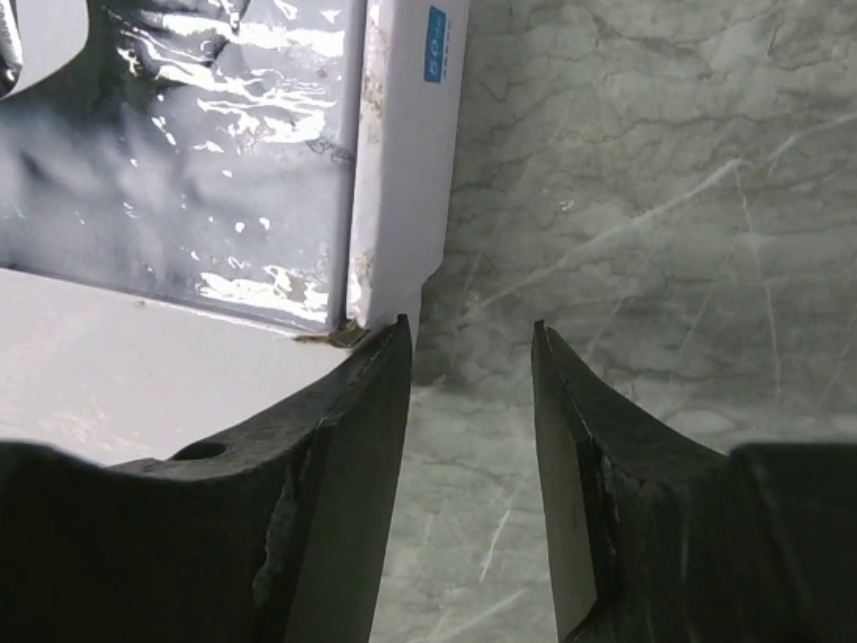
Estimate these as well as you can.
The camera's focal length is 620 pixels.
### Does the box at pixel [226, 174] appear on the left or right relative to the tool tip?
left

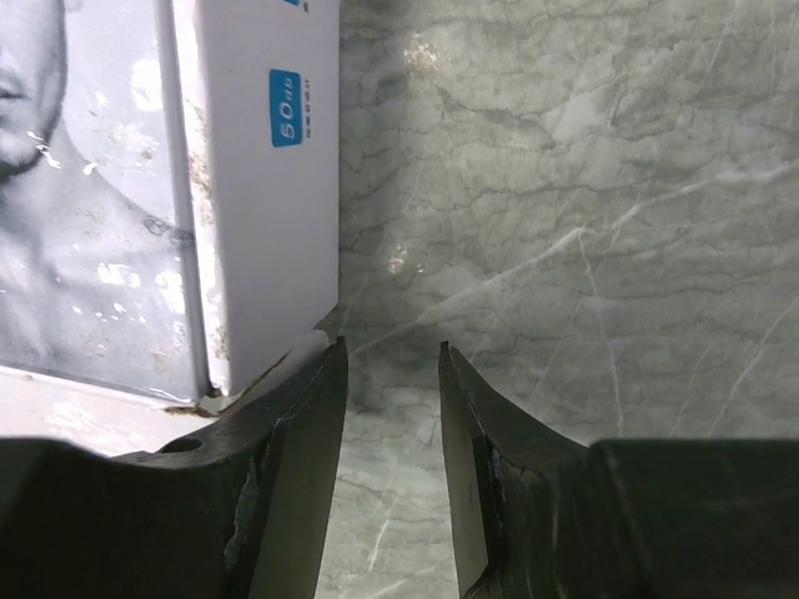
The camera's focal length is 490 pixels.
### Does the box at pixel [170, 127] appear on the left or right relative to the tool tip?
left

